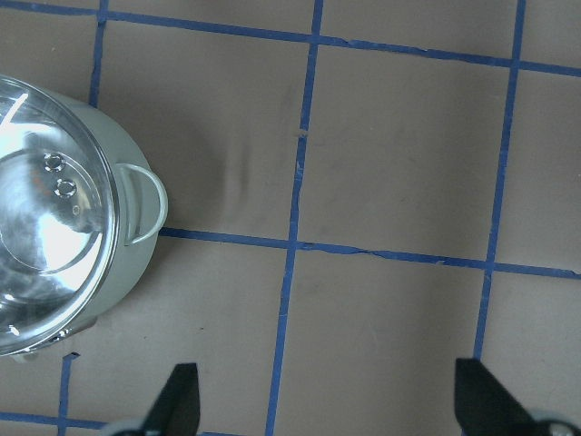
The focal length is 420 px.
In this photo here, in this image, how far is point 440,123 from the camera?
0.49 metres

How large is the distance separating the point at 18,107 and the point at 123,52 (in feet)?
0.45

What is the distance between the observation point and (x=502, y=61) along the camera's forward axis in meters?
0.49

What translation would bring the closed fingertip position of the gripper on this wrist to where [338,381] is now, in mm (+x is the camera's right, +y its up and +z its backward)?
(43, -137, -342)

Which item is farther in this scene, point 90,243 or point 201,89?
point 201,89

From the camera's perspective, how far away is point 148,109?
0.48 metres

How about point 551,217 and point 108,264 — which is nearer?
point 108,264

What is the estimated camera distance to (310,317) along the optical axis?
0.50 meters

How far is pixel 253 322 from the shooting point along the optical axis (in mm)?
496

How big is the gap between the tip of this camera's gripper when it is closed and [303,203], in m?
0.34

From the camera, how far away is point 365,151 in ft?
1.61

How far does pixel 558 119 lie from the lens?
0.49m

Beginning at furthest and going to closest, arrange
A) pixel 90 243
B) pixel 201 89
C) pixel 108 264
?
pixel 201 89
pixel 90 243
pixel 108 264

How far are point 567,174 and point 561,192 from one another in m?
0.02

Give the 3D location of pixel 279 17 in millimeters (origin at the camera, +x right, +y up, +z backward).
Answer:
(-15, 228, -480)

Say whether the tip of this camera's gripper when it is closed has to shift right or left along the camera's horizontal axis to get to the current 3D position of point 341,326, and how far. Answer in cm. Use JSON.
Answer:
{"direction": "right", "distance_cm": 4.7}

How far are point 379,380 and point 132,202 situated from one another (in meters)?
0.35

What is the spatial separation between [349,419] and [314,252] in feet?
0.67

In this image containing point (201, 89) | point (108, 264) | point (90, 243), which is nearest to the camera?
point (108, 264)

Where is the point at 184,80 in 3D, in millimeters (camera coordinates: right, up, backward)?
(-123, 157, -481)

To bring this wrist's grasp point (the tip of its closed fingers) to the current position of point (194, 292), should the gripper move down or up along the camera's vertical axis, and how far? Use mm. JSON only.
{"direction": "down", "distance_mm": 30}

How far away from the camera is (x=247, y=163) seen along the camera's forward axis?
487 millimetres

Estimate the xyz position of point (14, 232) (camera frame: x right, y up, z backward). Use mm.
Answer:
(-294, -16, -445)

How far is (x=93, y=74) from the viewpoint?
0.48 metres

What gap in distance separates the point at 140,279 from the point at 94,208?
0.10 m

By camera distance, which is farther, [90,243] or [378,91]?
[378,91]

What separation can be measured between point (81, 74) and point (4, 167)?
0.13 meters
